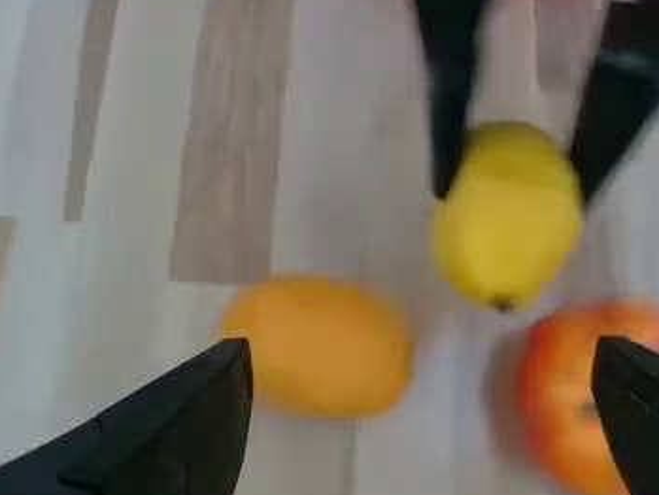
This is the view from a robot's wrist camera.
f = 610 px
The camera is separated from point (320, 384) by 22.6 cm.
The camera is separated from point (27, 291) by 28.2 cm.
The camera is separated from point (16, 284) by 28.3 cm.
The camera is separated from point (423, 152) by 30.8 cm.
